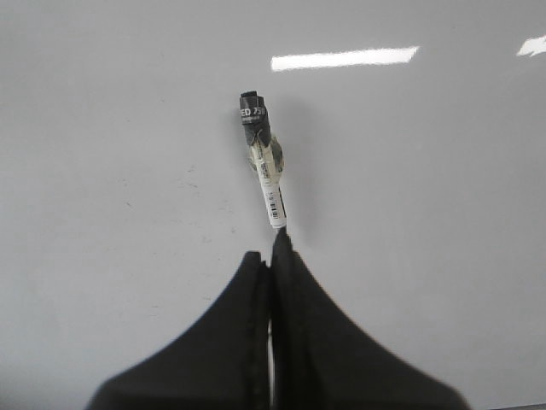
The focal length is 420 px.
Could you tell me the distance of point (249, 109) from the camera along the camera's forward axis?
1.034 feet

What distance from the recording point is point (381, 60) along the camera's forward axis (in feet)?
1.126

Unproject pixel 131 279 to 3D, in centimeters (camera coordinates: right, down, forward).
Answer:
(-12.8, 8.5, 38.0)

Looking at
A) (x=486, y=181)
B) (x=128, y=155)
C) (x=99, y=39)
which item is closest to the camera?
(x=99, y=39)

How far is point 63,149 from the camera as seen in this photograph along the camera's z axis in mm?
345

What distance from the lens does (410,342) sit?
415 millimetres

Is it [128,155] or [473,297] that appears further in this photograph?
[473,297]

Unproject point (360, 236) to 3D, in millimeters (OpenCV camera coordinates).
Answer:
(79, 46, 383)

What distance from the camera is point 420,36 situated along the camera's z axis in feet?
1.116

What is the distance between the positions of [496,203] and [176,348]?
38.3 centimetres

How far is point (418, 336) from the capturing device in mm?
414

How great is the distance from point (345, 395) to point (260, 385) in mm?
16

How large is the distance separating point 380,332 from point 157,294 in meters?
0.217

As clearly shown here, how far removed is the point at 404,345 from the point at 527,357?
0.429 feet

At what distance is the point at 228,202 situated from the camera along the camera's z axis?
14.42 inches

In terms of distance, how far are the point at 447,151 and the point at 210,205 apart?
0.697 ft

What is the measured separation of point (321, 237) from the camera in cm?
38.1

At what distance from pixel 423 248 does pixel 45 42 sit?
0.361 meters

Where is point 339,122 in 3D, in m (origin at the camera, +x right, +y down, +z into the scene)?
(0.056, -0.054, 0.355)

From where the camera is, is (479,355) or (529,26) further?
(479,355)

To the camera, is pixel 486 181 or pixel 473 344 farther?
pixel 473 344

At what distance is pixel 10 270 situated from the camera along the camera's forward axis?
371 mm

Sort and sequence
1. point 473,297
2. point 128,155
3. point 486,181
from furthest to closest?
point 473,297
point 486,181
point 128,155
